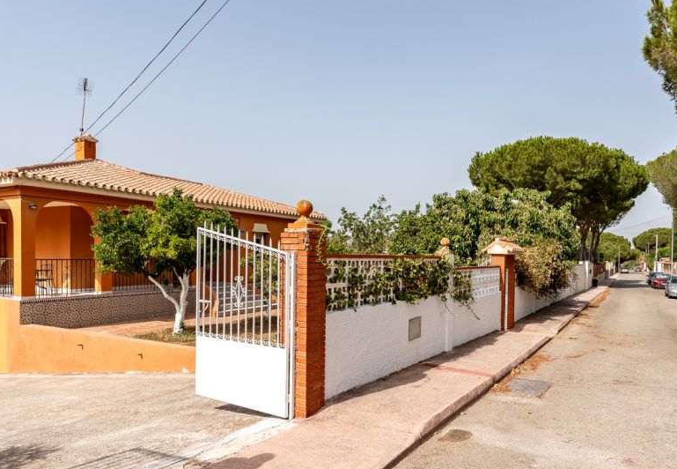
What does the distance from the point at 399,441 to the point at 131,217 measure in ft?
31.2

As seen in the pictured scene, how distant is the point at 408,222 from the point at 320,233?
346 inches

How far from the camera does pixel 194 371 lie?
10016mm

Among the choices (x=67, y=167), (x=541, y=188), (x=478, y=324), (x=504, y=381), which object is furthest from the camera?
(x=541, y=188)

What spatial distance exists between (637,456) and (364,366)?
3.46 metres

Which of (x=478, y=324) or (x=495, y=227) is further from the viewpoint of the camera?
(x=495, y=227)

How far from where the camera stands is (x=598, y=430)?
5438 millimetres

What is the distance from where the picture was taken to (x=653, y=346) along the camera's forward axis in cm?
1125

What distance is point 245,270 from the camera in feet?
20.2

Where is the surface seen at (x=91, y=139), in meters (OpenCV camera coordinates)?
(-10.35, -3.89, 22.71)

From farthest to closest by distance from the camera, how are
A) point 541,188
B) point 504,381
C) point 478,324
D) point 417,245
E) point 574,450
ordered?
point 541,188 → point 417,245 → point 478,324 → point 504,381 → point 574,450

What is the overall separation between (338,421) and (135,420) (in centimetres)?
267

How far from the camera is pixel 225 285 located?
6.29 metres

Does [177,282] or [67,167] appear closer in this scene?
[177,282]

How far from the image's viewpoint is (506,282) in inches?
514

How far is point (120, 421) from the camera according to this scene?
6.45m

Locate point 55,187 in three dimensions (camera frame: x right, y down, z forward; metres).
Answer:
(-7.65, -1.22, 14.62)

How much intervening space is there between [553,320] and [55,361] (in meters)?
13.5

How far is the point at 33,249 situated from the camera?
13935 mm

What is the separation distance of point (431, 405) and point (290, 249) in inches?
99.3

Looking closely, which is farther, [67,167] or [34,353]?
[67,167]

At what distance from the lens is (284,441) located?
5.03m

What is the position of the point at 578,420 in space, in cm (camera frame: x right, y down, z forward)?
(281, 219, 580)
